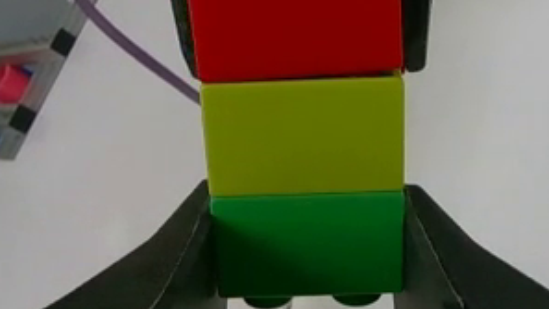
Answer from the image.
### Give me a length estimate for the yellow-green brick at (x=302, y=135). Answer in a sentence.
At full length, the yellow-green brick at (x=302, y=135) measures close to 1.2 inches.

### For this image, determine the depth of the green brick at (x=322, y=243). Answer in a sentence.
The camera depth at the green brick at (x=322, y=243) is 4.8 inches.

